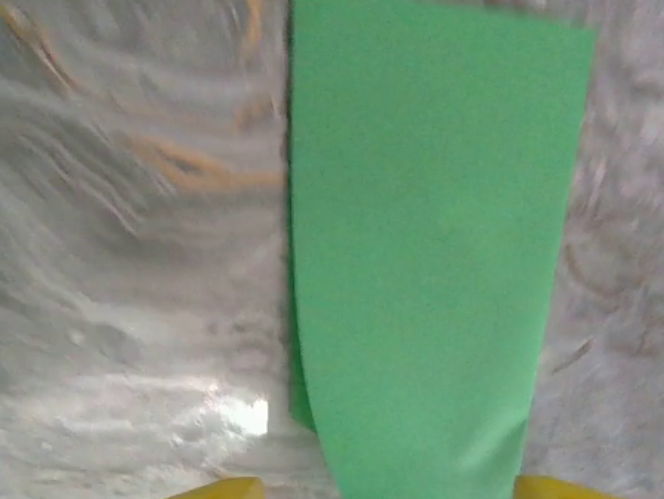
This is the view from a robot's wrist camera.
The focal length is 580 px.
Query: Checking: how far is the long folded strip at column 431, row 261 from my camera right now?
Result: Looks like 160 millimetres.
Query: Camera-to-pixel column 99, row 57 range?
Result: Roughly 106 millimetres from the viewpoint.
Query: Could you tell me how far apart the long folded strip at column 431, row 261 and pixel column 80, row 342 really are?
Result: Looks like 89 millimetres.
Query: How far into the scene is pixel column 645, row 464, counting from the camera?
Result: Depth: 287 millimetres.
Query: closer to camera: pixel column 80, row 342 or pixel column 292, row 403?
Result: Pixel column 80, row 342.
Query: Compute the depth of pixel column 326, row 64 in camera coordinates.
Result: I'd estimate 130 millimetres.
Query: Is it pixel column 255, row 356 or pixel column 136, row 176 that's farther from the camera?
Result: Probably pixel column 255, row 356.
